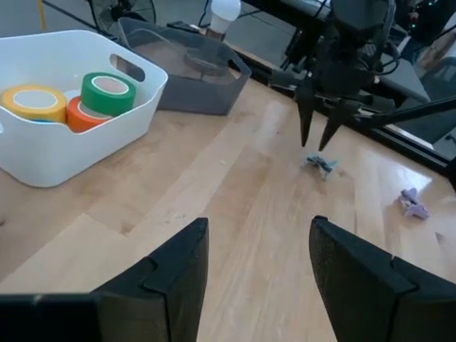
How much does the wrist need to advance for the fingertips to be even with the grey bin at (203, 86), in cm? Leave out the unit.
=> 37.8
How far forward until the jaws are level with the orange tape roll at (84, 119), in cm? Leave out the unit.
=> 23.5
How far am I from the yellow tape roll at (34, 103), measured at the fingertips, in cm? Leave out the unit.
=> 32.1
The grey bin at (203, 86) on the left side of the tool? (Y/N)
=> Y
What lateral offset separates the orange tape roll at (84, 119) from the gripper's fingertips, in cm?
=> left: 16.7
